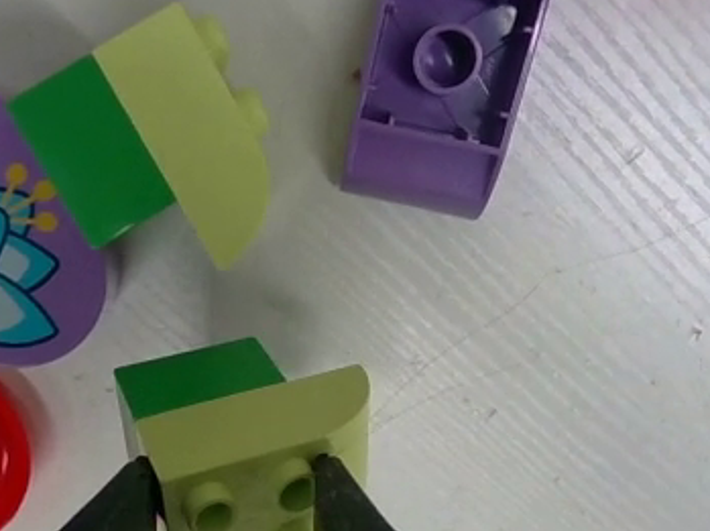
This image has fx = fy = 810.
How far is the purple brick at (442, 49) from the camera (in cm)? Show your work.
Real size: about 3.0 cm
Endpoints: (376, 34), (528, 70)
Size in pixels = sqrt((528 - 376)^2 + (70 - 34)^2) = 156 px
Depth = focal length * real size / size in pixels = 810 * 3.0 / 156 = 15.6 cm
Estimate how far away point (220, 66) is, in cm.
15.5
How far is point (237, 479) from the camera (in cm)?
13.1
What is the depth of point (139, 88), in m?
0.149
